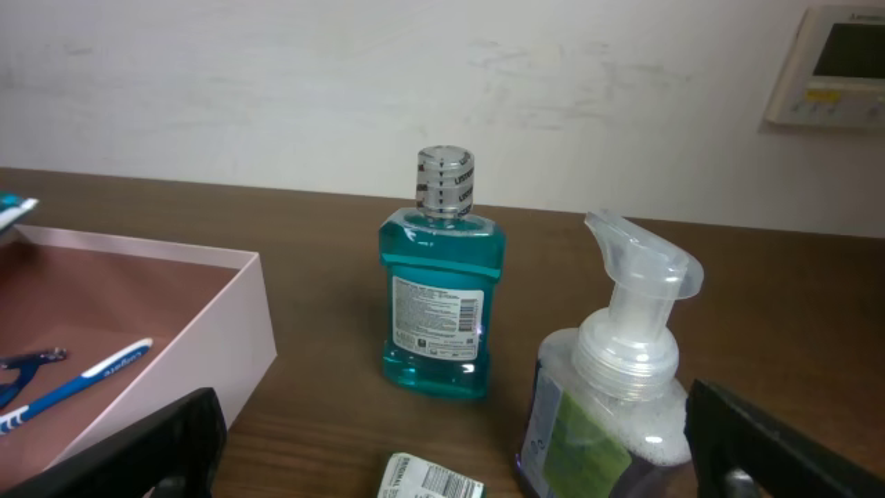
If this photo were printed on clear film and viewed from the back, would the teal bottle at (440, 244) be on the left or right of the blue-and-white toothbrush at (130, 353)?

left

Horizontally in the camera view, the space between the teal bottle at (440, 244) and the blue-and-white toothbrush at (130, 353) lies on which side of the blue-and-white toothbrush at (130, 353), right or left?

right

